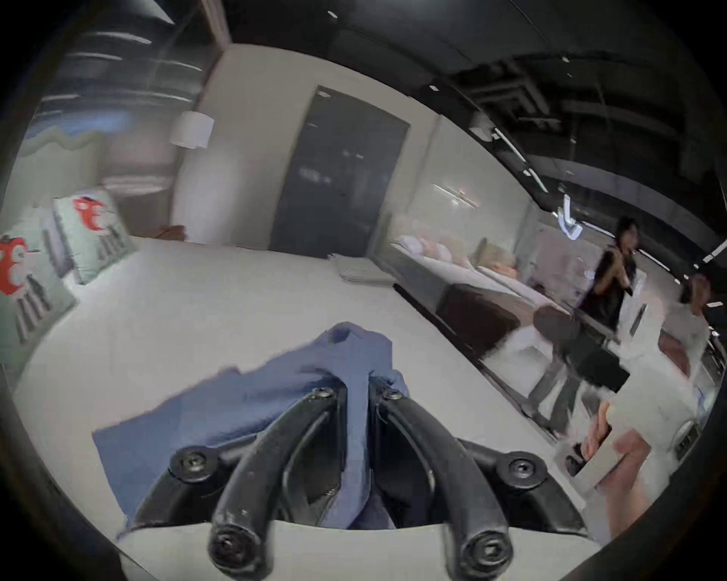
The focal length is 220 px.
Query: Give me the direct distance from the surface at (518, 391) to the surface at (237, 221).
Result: Approx. 348 cm.
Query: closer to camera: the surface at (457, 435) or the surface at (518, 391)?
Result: The surface at (457, 435).
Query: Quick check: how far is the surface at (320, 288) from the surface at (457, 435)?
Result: Approx. 75 cm.
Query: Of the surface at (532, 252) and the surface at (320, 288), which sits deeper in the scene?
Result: The surface at (532, 252).
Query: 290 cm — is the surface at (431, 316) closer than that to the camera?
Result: Yes.
